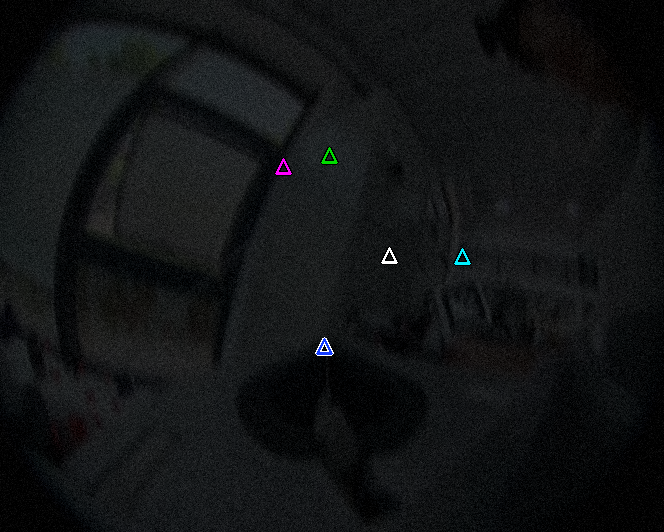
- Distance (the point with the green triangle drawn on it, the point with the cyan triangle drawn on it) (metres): 6.508
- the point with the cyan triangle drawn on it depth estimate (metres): 4.757
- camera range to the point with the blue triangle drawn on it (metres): 0.096
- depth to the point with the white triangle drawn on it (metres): 0.347
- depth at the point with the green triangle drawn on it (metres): 0.391
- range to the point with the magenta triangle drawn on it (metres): 0.753
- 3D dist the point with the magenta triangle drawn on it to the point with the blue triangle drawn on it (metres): 0.914
